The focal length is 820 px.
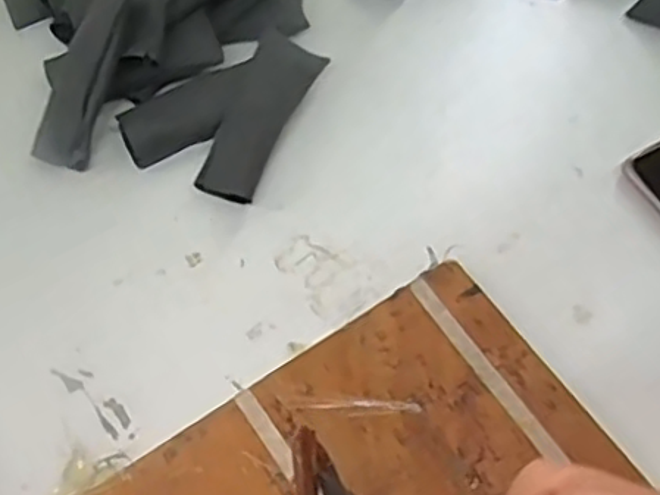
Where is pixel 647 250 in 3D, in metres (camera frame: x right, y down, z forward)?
(0.173, 0.002, 0.467)

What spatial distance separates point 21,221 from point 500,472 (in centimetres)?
29.4

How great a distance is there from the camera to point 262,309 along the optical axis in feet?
1.450

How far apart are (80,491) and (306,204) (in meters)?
0.197

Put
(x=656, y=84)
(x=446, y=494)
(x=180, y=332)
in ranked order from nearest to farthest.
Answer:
(x=446, y=494), (x=180, y=332), (x=656, y=84)

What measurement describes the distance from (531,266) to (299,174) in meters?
0.140

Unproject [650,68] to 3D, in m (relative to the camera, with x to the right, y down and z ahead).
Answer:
(0.200, -0.112, 0.535)

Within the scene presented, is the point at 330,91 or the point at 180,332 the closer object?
the point at 180,332

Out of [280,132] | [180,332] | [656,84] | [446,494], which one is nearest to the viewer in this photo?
[446,494]

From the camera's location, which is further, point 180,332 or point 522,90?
point 522,90

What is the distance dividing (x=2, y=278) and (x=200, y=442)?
15.3 centimetres

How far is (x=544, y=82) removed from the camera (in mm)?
523

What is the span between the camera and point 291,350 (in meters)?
0.430

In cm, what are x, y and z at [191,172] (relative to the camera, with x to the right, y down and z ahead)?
(-8.0, -4.4, 47.0)

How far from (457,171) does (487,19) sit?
0.381ft

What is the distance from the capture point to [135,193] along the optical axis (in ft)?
1.539

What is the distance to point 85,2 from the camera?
48.8cm

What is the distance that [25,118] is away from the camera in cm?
48.4

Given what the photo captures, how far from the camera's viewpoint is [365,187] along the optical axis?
48.0 cm

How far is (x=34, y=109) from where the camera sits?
0.485 m

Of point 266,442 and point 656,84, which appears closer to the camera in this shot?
point 266,442

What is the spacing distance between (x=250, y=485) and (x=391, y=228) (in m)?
0.167

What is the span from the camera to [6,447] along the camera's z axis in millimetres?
400
